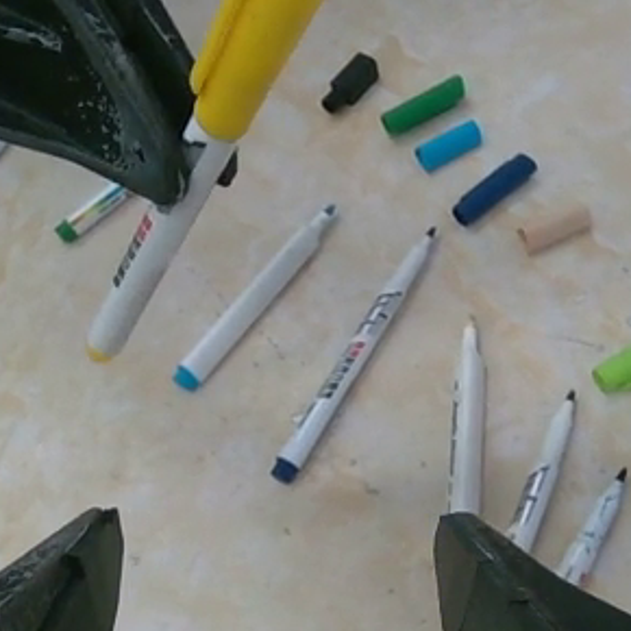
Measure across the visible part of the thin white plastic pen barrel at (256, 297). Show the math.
True span ≈ 11.1 cm
Opposite edges: (181, 384), (335, 207)
Span in pixels = √((335 − 181)² + (384 − 207)²) = 235 px
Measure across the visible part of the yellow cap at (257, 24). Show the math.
True span ≈ 1.3 cm
Opposite edges: (223, 4), (294, 46)
Span in pixels = √((294 − 223)² + (46 − 4)²) = 82 px
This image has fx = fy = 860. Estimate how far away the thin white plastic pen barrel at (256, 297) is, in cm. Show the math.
Distance = focal length × true span ÷ span in pixels = 860 × 11.1 ÷ 235 = 40.6 cm
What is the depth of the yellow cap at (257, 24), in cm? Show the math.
Distance = focal length × true span ÷ span in pixels = 860 × 1.3 ÷ 82 = 13.6 cm
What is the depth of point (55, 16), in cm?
16.6
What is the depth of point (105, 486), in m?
0.369
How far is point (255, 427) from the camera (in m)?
0.366
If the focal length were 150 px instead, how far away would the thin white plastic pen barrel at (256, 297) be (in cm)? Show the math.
Distance = focal length × true span ÷ span in pixels = 150 × 11.1 ÷ 235 = 7.1 cm
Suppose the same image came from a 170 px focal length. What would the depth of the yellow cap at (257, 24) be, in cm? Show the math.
Distance = focal length × true span ÷ span in pixels = 170 × 1.3 ÷ 82 = 2.7 cm
